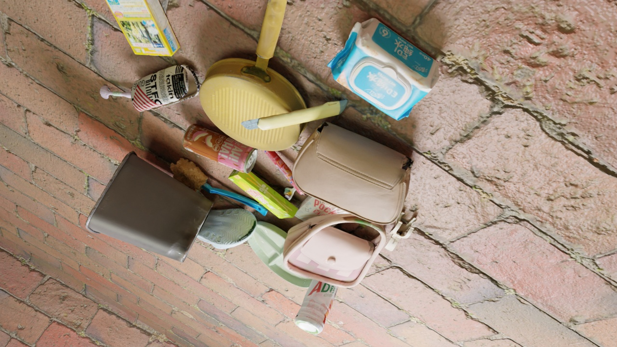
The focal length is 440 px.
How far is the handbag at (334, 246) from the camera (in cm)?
95.1
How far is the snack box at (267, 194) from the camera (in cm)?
98.2
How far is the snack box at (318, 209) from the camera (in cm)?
94.9
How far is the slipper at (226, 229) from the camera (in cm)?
113.0
